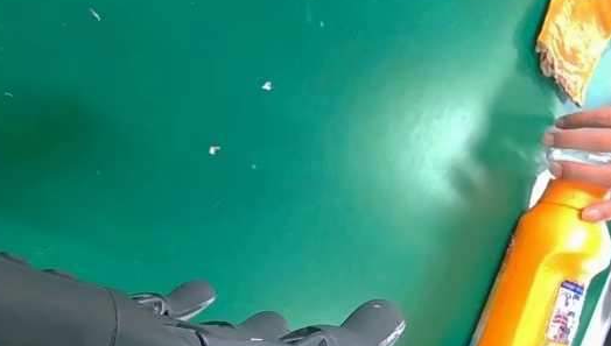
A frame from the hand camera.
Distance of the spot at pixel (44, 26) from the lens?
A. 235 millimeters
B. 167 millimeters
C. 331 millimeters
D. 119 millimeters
B
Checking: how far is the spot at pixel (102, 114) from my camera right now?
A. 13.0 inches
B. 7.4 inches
B
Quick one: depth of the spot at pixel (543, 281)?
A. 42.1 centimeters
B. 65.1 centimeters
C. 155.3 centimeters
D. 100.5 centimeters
A
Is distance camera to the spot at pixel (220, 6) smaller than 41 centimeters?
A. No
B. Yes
B
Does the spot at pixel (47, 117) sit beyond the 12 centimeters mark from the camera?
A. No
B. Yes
B
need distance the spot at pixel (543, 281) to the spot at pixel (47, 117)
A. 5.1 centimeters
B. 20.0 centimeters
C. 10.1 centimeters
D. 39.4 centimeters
D
